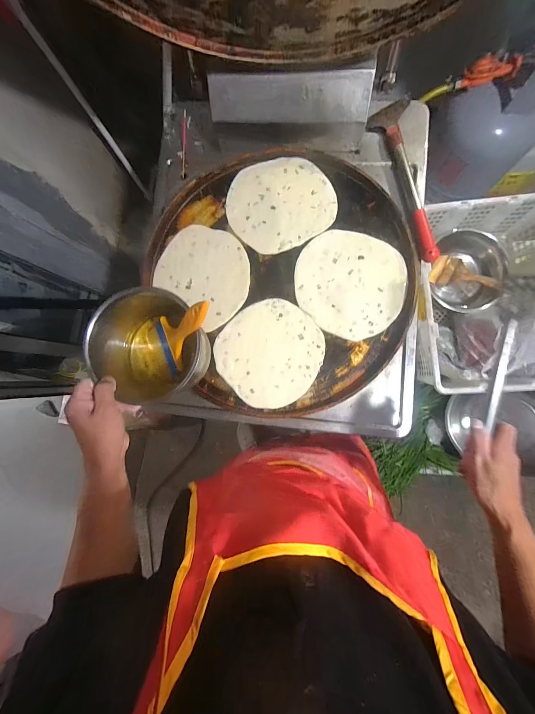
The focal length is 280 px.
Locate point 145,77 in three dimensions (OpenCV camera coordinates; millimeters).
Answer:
(-422, -963, 980)

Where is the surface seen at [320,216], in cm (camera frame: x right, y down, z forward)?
(11.3, -30.1, 60.7)

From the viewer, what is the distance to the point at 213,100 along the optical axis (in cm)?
58.3

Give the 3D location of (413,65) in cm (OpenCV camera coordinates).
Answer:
(38.4, -76.5, 74.7)

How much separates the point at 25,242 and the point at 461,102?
51.03 inches

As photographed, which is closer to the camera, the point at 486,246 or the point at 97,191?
the point at 486,246

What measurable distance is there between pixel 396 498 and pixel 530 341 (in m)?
0.559

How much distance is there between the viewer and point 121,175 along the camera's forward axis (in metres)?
1.048

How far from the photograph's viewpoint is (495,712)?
0.158 m

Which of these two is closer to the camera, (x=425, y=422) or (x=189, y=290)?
(x=189, y=290)

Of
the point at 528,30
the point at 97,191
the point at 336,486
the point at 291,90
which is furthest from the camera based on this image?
the point at 97,191

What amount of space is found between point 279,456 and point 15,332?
4.125 ft

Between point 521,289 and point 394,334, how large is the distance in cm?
47.6

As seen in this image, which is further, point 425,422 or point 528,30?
point 425,422

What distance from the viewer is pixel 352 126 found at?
0.588 metres

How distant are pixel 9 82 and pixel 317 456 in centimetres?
114.4

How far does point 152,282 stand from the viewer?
2.048ft

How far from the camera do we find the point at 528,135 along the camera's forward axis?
2.449ft

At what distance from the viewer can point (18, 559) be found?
1.339 meters

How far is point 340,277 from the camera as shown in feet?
1.960

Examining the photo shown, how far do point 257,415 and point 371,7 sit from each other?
663 mm

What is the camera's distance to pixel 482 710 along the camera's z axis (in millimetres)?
158

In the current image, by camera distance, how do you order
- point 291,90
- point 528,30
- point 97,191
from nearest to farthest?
point 291,90 → point 528,30 → point 97,191
